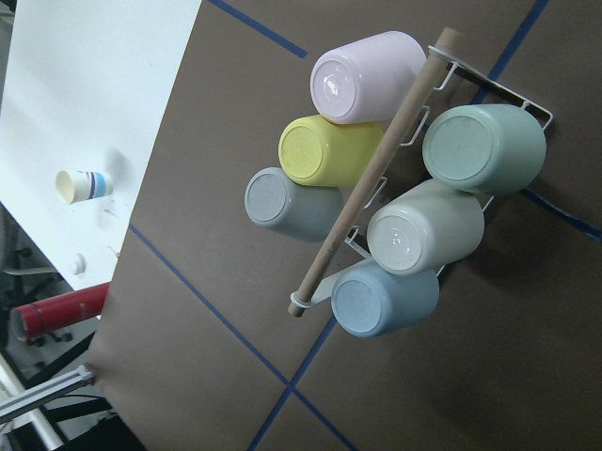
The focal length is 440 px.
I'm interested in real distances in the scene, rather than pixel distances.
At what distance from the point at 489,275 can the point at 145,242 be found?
0.52m

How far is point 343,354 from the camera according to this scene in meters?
0.55

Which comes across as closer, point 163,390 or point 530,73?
point 530,73

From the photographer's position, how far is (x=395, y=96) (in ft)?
1.16

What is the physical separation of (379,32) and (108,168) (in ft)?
2.03

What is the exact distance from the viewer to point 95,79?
88.0cm

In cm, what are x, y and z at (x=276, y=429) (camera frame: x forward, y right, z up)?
(61.5, -3.6, -28.4)

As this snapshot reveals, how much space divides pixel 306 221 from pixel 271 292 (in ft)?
0.78

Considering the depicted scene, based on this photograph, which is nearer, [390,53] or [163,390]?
[390,53]

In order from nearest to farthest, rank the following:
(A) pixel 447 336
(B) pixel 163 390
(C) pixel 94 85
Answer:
(A) pixel 447 336
(B) pixel 163 390
(C) pixel 94 85

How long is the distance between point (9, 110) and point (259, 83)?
804mm

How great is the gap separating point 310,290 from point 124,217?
2.018ft

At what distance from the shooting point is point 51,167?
0.98 m

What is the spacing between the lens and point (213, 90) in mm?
613

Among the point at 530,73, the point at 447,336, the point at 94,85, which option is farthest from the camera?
the point at 94,85

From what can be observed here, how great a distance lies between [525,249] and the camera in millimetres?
435

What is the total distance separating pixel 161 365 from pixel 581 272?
61.4 centimetres

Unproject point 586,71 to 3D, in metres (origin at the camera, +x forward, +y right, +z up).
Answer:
(0.397, 0.260, 0.143)

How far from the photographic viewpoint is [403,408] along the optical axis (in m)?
0.52

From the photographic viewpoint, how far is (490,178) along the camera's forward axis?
1.013 feet

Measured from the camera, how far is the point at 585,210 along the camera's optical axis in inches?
16.02

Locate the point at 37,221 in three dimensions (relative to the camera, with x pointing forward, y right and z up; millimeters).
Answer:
(1032, -625, 16)

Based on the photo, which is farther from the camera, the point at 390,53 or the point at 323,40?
the point at 323,40
